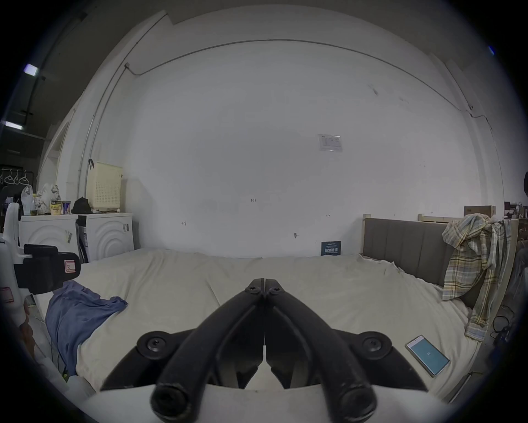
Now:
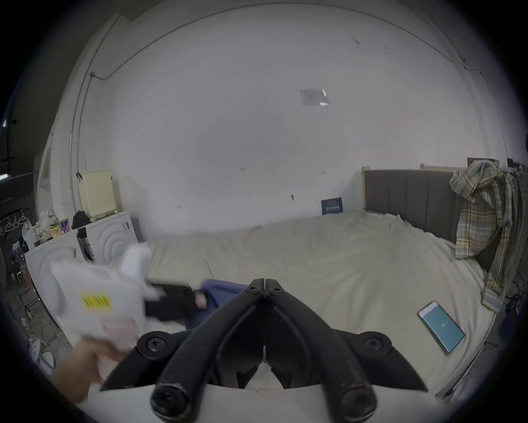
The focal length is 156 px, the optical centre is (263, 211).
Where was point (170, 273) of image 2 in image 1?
[170, 286]
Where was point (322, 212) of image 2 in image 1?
[321, 252]
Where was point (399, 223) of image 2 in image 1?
[393, 269]
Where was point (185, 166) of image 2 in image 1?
[197, 185]
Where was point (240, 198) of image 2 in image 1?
[246, 227]
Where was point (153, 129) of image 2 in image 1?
[173, 141]
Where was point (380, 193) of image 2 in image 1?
[377, 240]
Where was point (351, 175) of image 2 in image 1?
[353, 221]
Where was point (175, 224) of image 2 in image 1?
[175, 239]
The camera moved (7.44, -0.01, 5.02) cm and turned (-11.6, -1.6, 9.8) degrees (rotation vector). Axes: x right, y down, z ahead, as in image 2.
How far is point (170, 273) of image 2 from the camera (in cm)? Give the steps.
Match in image 1: (170, 286)
Lens distortion: too large to triangulate
Depth by eye ≈ 61.6 cm
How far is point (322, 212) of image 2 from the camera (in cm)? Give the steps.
Match in image 1: (321, 252)
Lens distortion: small
With the camera's turn undone = (321, 252) rotated by (11.6, 1.6, -9.8) degrees = (328, 209)
Disparity in x = 328 - 322 = 6 px, too small to triangulate
Depth by eye ≈ 118.4 cm
